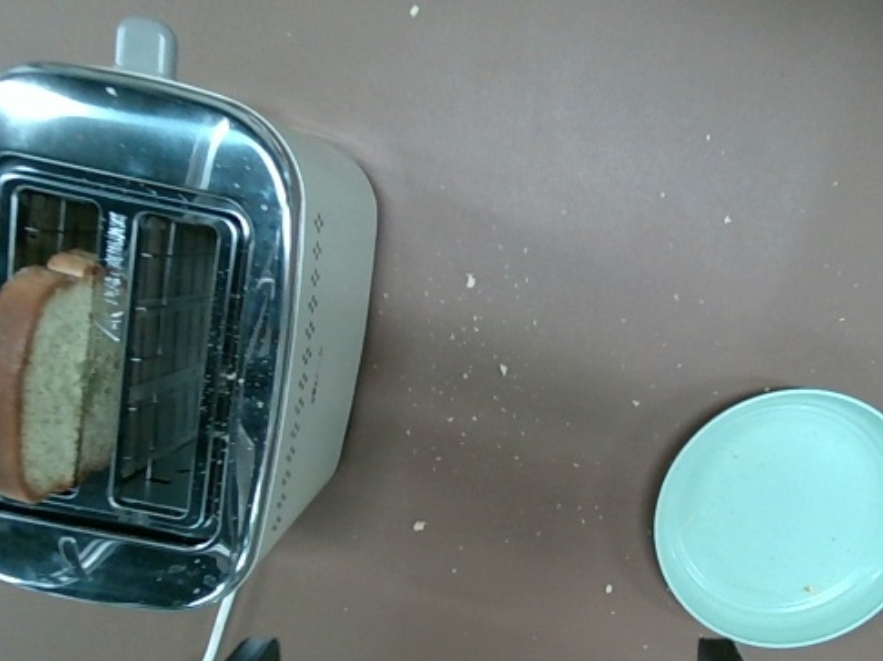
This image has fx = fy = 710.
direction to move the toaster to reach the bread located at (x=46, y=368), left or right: left
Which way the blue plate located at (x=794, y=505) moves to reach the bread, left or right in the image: left.
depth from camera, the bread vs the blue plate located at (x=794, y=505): closer
